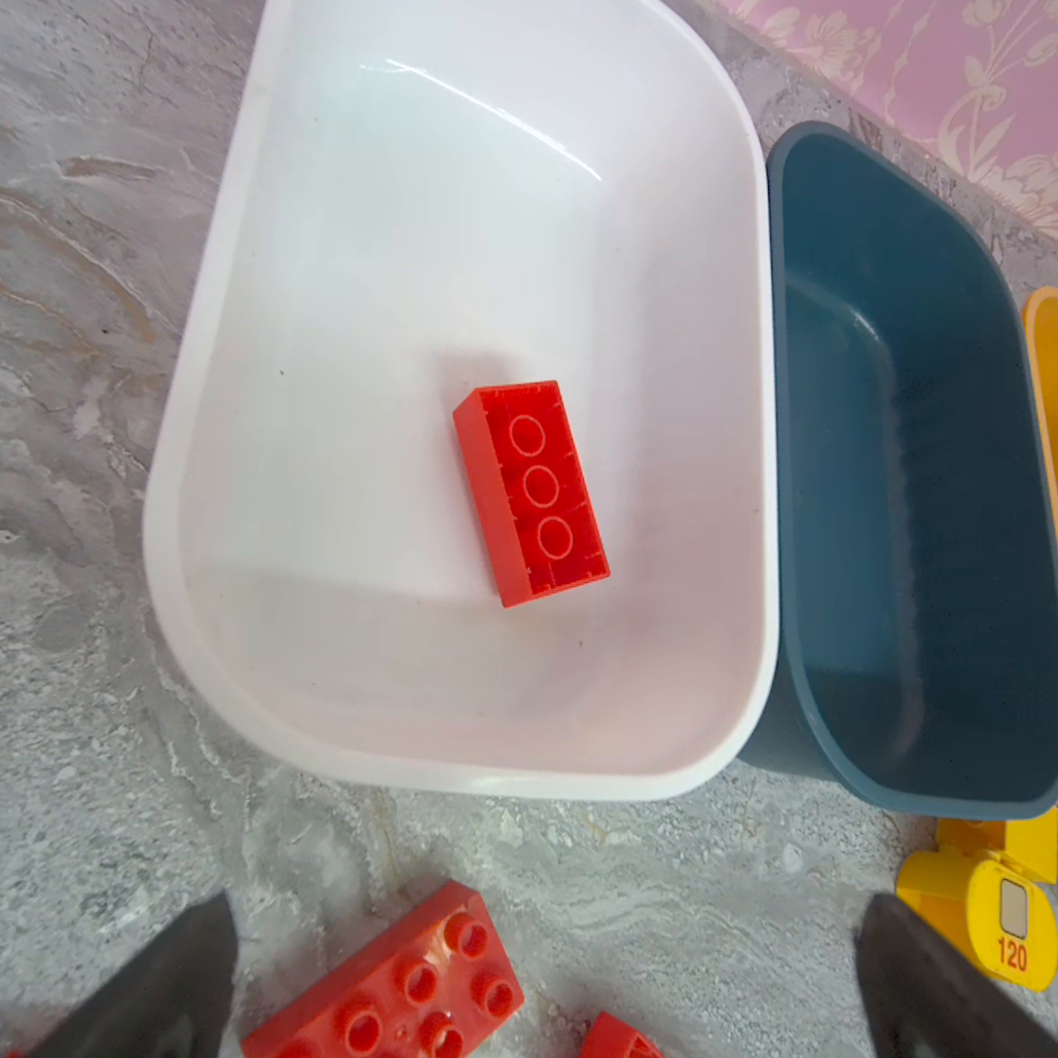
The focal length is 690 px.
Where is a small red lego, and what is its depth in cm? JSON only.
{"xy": [516, 440], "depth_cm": 22.8}
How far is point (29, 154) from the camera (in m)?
0.191
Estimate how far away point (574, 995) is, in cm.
21.7
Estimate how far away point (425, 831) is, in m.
0.205
